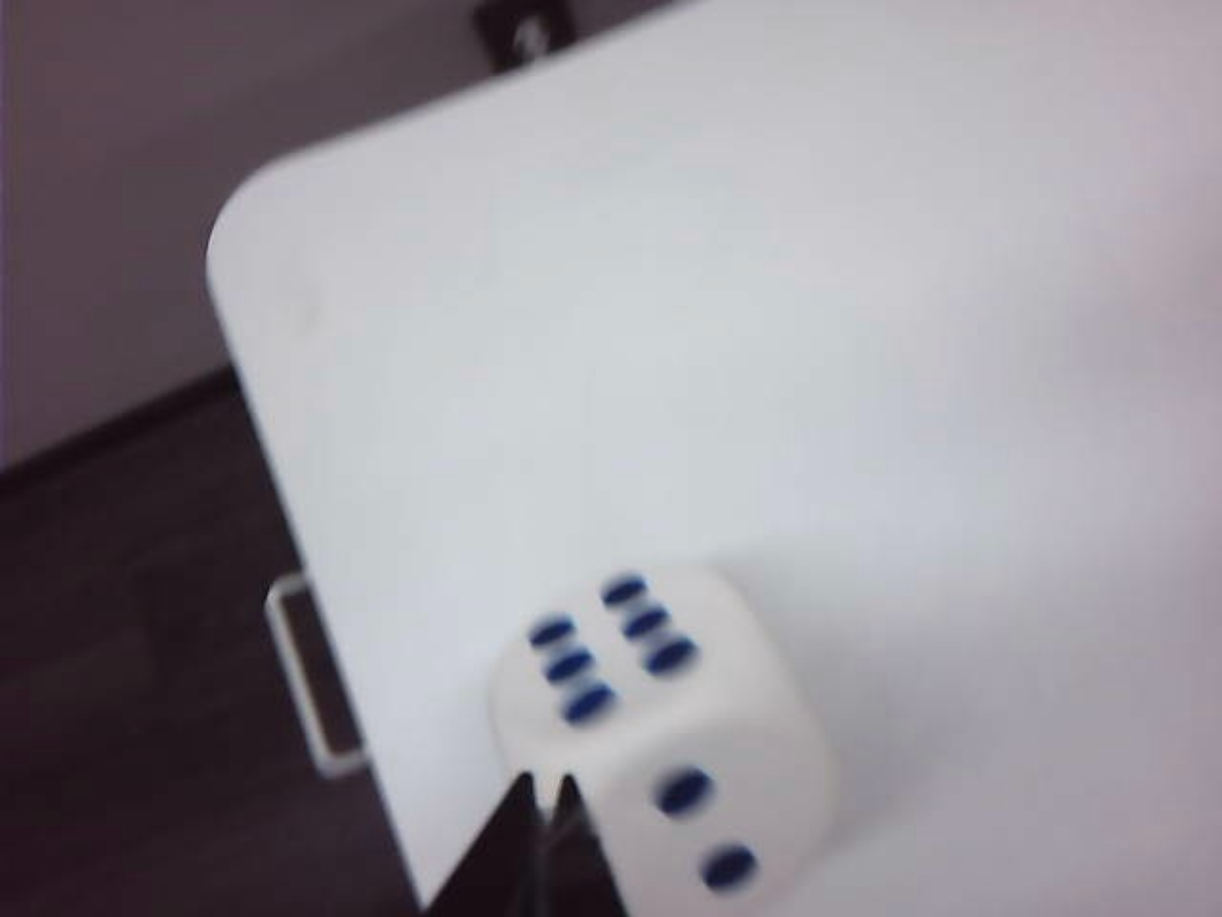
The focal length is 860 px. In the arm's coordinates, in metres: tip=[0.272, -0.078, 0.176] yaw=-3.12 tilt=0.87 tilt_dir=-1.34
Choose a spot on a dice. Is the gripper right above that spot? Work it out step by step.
Dice: at (659, 736)
Going straight down, the gripper lands at: (707, 789)
Offset right in the image ≈ -0.010 m
Offset up in the image ≈ 0.011 m
Image right, in the arm's axes = (cos(yaw), sin(yaw)) = (cos(-3.12), sin(-3.12)) = (-1.000, -0.022)
Image up, in the arm's axes = (-sin(yaw), cos(yaw)) = (0.022, -1.000)
Move = offset right * image right + offset up * image up = -0.010 * (-1.000, -0.022) + 0.011 * (0.022, -1.000) = (0.010, -0.011) m
Target = tip + move = (0.272, -0.078) + (0.010, -0.011) = (0.282, -0.089) m
Distance to move = sqrt(0.010^2 + (-0.011)^2) = 0.015 m
Lined up (within 0.02 m)? 0.015 < 0.02, so yes
